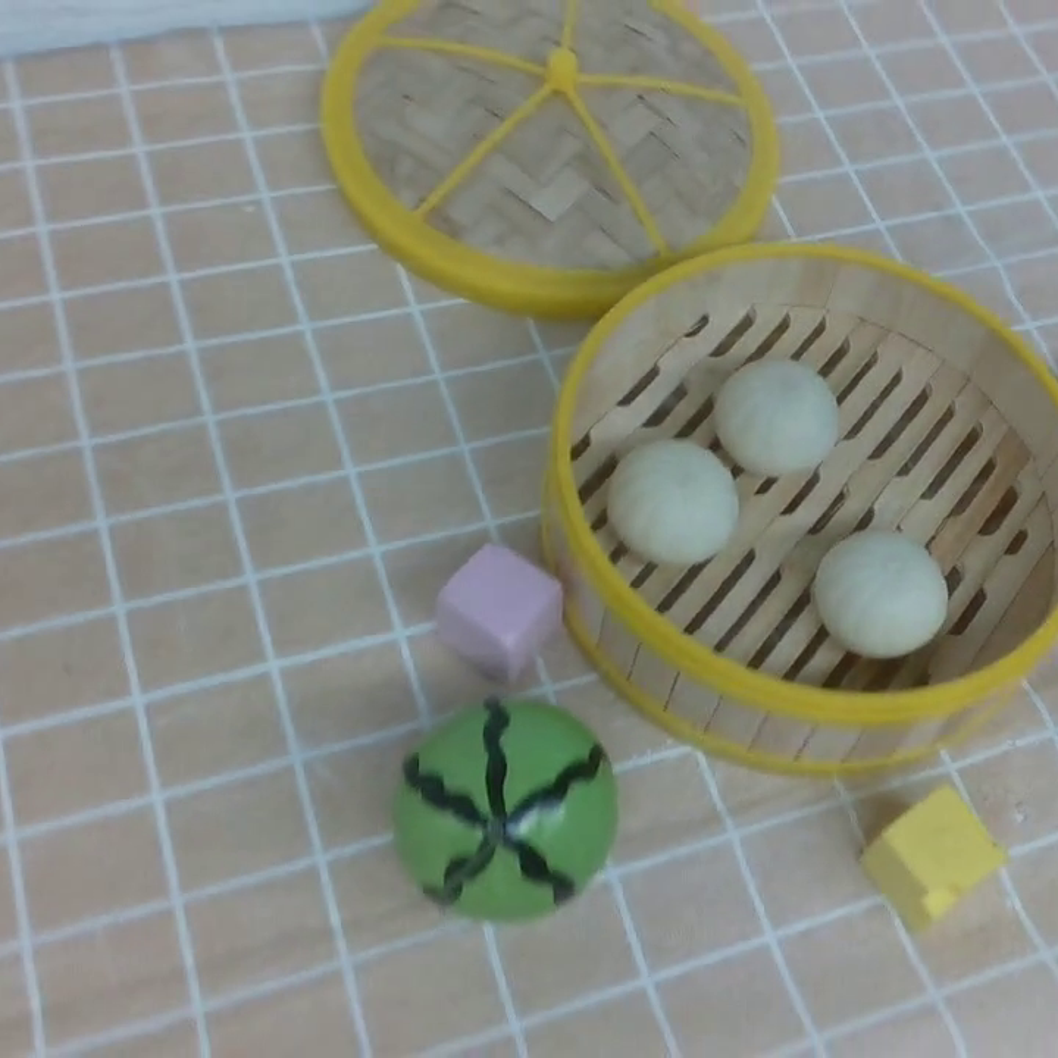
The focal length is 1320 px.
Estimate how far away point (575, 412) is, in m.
0.523
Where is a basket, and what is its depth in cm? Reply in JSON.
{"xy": [960, 465], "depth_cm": 57.1}
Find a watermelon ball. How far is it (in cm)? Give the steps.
Position in the image: (510, 788)
Edges: (394, 810), (616, 810)
Size in the image = 616 - 394 = 222 px
True size ≈ 7.1 cm
Distance from the camera = focal length * true size / size in the image = 1320 * 7.1 / 222 = 42.2 cm
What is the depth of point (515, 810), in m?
0.415
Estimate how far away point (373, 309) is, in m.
0.594
